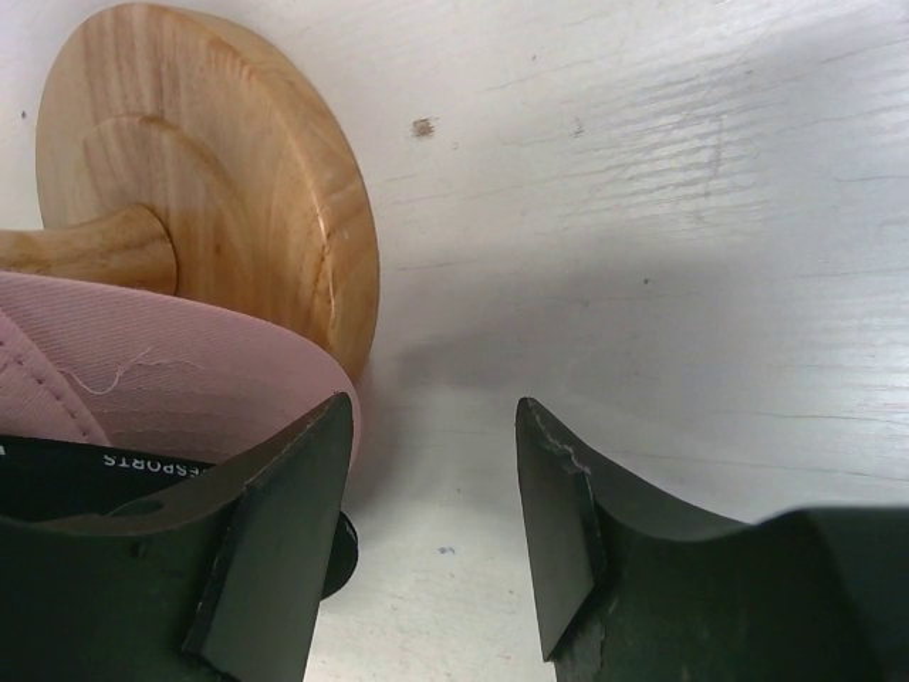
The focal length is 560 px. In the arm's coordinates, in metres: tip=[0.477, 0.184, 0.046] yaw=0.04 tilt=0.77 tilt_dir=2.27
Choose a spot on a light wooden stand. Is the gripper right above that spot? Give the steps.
Light wooden stand: at (200, 178)
Spot straight below the gripper: (476, 382)
Error right in the picture ~ -0.080 m
Error up in the picture ~ 0.060 m
Picture right, in the arm's axes = (cos(yaw), sin(yaw)) = (cos(0.04), sin(0.04)) = (0.999, 0.040)
Picture up, in the arm's axes = (-sin(yaw), cos(yaw)) = (-0.040, 0.999)
Move = error right * picture right + error up * picture up = -0.080 * (0.999, 0.040) + 0.060 * (-0.040, 0.999) = (-0.082, 0.057) m
Goal = tip + move = (0.477, 0.184) + (-0.082, 0.057) = (0.395, 0.241) m
Distance to move = sqrt((-0.082)**2 + 0.057**2) = 0.100 m
Lined up (within 0.02 m)? 0.100 >= 0.02, so no
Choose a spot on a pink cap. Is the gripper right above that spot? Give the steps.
Pink cap: at (105, 365)
Spot straight below the gripper: (476, 382)
Error right in the picture ~ -0.055 m
Error up in the picture ~ 0.018 m
Picture right, in the arm's axes = (cos(yaw), sin(yaw)) = (cos(0.04), sin(0.04)) = (0.999, 0.040)
Picture up, in the arm's axes = (-sin(yaw), cos(yaw)) = (-0.040, 0.999)
Move = error right * picture right + error up * picture up = -0.055 * (0.999, 0.040) + 0.018 * (-0.040, 0.999) = (-0.056, 0.016) m
Goal = tip + move = (0.477, 0.184) + (-0.056, 0.016) = (0.421, 0.200) m
Distance to move = sqrt((-0.056)**2 + 0.016**2) = 0.058 m
Lined up (within 0.02 m)? 0.058 >= 0.02, so no
